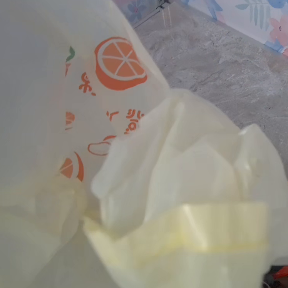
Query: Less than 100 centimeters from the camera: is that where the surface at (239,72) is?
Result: Yep
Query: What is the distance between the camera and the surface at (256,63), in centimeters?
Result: About 58.0 centimeters.
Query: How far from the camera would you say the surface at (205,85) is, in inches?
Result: It's about 22.8 inches away.
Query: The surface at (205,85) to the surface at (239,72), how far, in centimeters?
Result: About 9.0 centimeters, straight-line.
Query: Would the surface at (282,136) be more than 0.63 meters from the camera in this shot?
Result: Nope
